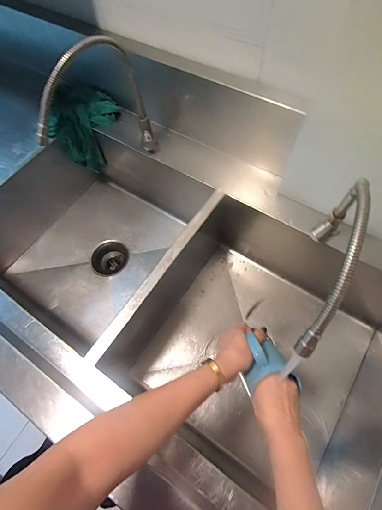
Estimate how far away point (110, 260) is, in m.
0.85
